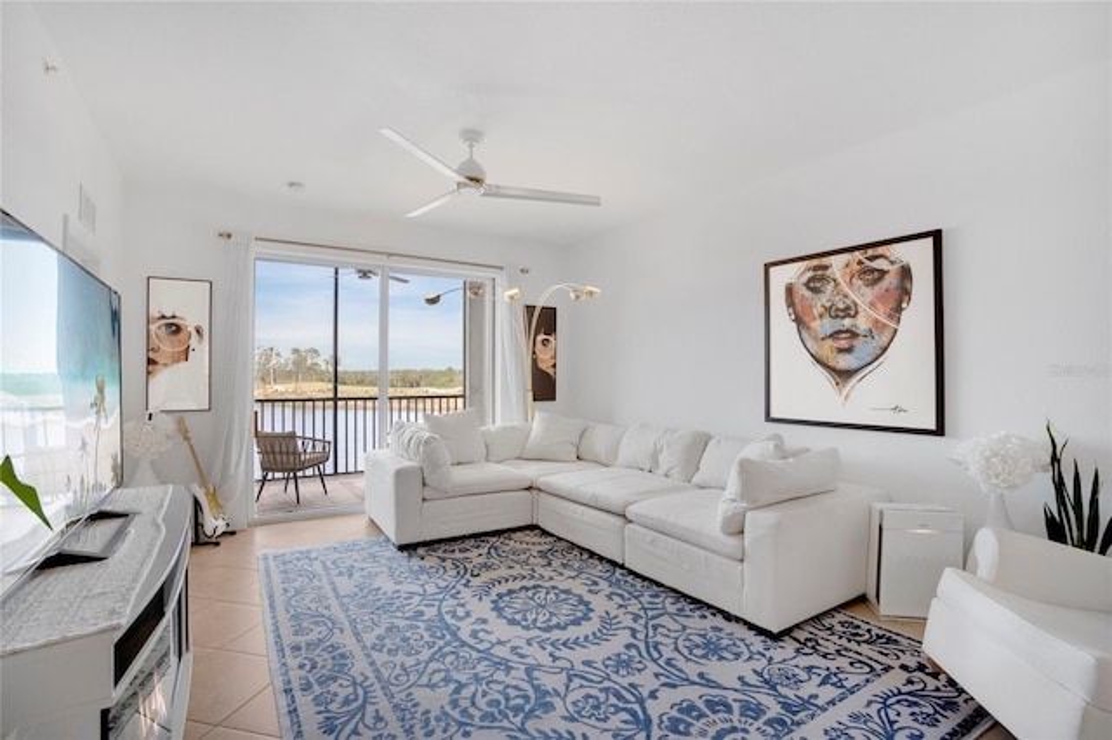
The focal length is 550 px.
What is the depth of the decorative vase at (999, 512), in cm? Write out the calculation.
Edges: (999, 491), (999, 528)
True size: about 17.8 cm
Size in the image = 528 - 491 = 37 px
Depth = focal length * true size / size in the image = 550 * 17.8 / 37 = 264.6 cm
